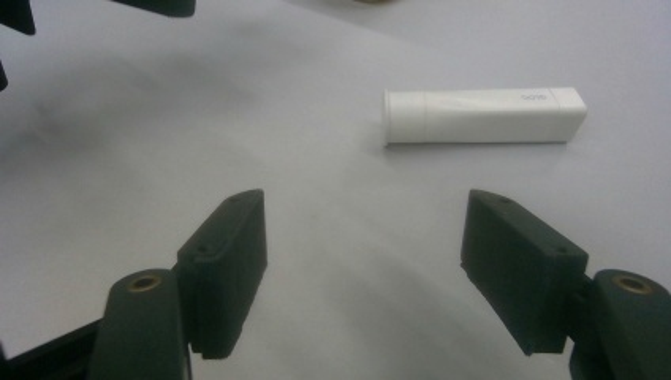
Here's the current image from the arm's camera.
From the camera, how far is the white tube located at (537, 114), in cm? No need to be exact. 15 cm
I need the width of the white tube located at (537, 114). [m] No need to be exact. 0.02 m
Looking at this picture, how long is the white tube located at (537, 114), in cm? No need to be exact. 9 cm
